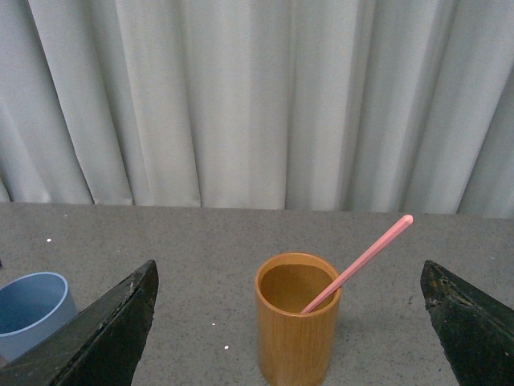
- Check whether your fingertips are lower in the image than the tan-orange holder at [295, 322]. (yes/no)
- no
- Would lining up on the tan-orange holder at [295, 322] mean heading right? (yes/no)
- yes
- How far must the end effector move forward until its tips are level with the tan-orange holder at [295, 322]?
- 4.4 inches
